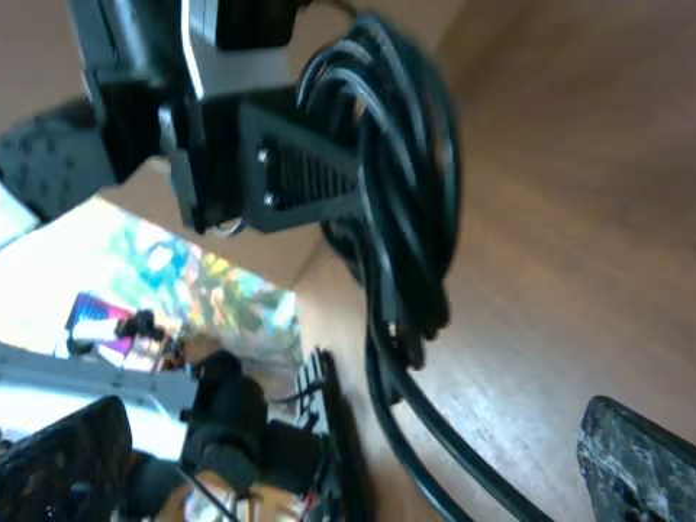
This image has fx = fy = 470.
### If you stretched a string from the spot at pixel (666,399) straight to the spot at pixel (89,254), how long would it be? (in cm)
279.0 cm.

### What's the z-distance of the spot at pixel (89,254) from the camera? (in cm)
254.9 cm.

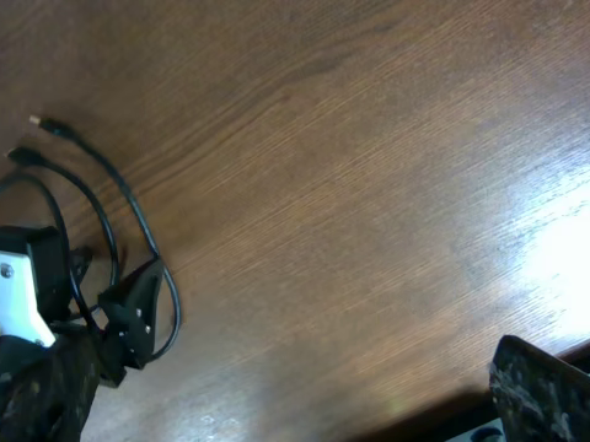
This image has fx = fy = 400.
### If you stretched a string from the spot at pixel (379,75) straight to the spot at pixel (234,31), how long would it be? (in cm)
11.9 cm.

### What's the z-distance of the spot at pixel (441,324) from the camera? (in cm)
34.9 cm.

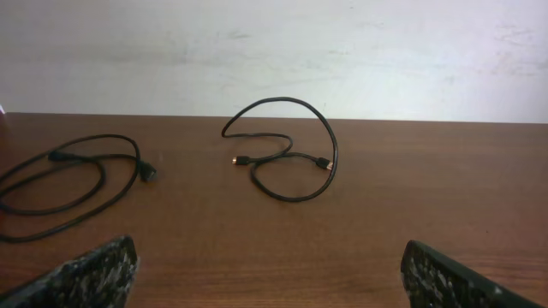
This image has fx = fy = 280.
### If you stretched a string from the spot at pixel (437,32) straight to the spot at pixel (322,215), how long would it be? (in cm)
45.3 cm.

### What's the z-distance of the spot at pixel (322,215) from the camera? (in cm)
35.8 cm.

